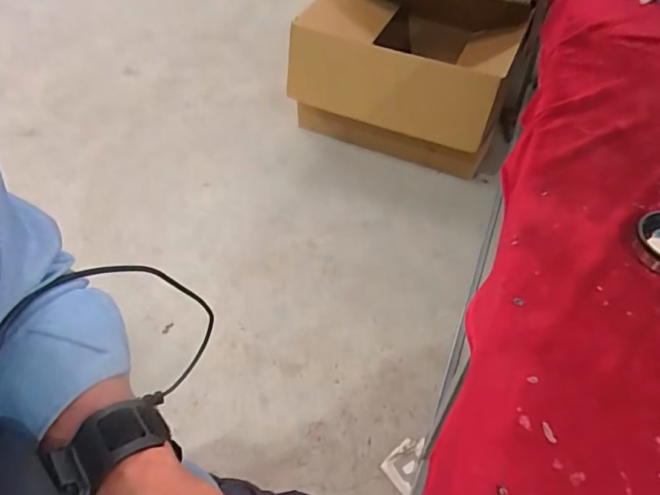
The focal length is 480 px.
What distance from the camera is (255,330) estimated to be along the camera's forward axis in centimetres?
121.2

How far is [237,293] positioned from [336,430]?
1.426 feet

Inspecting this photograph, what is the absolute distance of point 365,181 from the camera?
1.534m

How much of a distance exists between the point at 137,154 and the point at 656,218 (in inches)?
61.40

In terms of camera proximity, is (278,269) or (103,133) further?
(103,133)

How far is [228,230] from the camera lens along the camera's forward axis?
146.1 cm

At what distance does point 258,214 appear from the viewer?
1.488 metres

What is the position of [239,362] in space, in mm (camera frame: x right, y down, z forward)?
(-214, 276, 1159)

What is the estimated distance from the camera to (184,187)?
1592mm

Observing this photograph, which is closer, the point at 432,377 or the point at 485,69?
the point at 432,377

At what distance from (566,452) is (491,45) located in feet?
5.056

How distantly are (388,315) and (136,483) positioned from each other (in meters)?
1.045

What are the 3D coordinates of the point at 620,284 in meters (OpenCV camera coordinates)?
(0.258, 0.033, 0.409)

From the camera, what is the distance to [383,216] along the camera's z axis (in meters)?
1.436

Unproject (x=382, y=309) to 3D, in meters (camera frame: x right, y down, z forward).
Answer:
(0.142, 0.166, 1.269)

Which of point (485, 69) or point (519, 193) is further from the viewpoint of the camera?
point (485, 69)

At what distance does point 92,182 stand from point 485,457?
162.7 centimetres

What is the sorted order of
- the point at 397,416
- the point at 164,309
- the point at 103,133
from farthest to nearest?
the point at 103,133, the point at 164,309, the point at 397,416

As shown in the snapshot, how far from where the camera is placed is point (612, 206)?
0.464 meters

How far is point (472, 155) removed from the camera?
1.586 meters

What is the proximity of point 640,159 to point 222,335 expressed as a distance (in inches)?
38.06

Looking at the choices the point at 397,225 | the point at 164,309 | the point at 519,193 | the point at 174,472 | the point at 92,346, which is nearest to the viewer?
the point at 174,472

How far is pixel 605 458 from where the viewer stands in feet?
1.038
